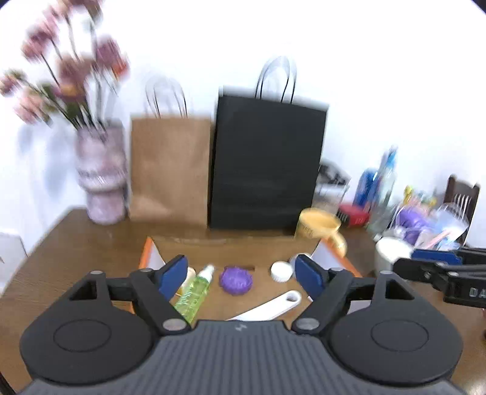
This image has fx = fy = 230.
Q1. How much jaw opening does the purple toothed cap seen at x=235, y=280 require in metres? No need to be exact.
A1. approx. 0.06 meters

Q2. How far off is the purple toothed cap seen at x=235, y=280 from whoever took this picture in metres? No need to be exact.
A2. approx. 0.37 meters

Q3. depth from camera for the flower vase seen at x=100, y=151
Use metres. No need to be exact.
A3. approx. 0.42 meters

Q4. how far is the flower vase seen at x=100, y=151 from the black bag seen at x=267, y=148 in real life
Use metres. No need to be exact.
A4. approx. 0.38 meters

